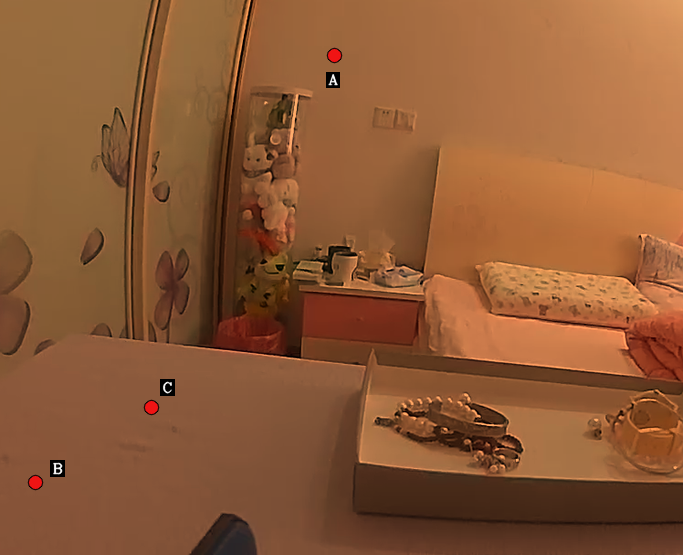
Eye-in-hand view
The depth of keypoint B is 0.3 meters.
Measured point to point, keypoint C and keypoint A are 2.1 meters apart.
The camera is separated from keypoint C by 0.4 meters.
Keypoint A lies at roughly 2.3 meters from the camera.
